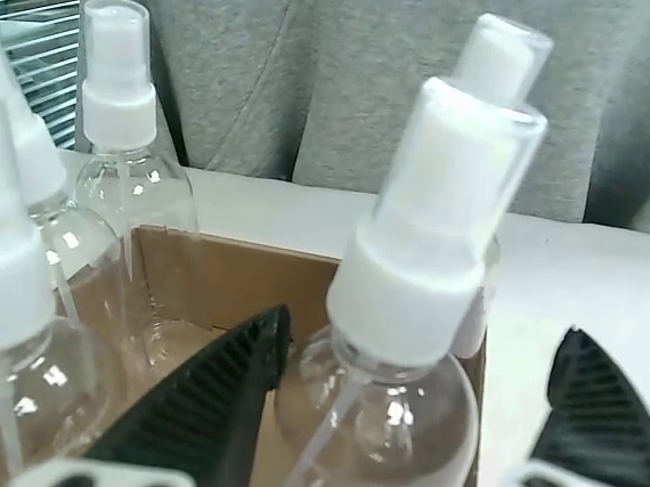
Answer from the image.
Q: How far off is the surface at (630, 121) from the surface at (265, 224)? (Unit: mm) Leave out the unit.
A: 232
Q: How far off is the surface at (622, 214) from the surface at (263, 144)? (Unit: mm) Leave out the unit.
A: 254
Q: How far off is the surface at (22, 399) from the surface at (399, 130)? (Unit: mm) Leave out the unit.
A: 275
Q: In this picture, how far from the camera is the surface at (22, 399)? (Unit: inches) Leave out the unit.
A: 3.7
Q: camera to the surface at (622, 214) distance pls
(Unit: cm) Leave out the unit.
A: 34.9
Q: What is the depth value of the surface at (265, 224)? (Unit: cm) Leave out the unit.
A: 34.4
